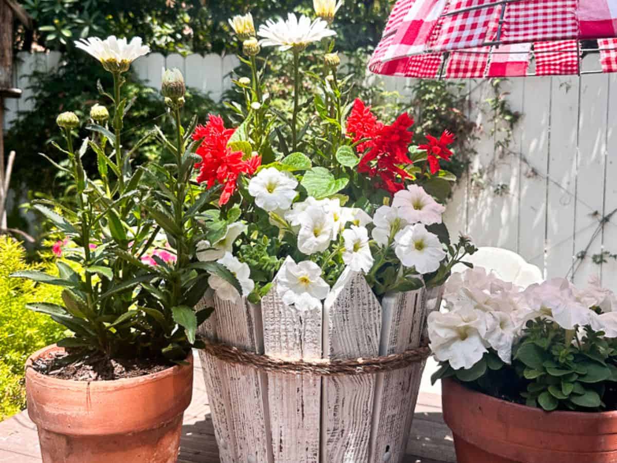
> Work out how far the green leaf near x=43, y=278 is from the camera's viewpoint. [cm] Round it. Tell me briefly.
Relative to the camera, the green leaf near x=43, y=278 sits at a depth of 116 centimeters.
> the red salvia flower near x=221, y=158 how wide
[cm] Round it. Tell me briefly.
The red salvia flower near x=221, y=158 is approximately 8 centimeters in width.
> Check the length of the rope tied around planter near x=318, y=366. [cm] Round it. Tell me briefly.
Lengthwise, the rope tied around planter near x=318, y=366 comes in at around 29 centimeters.
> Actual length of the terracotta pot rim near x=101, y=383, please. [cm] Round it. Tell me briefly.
The actual length of the terracotta pot rim near x=101, y=383 is close to 21 centimeters.
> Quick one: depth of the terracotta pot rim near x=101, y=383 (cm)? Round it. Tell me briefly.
The terracotta pot rim near x=101, y=383 sits 112 centimeters from the camera.
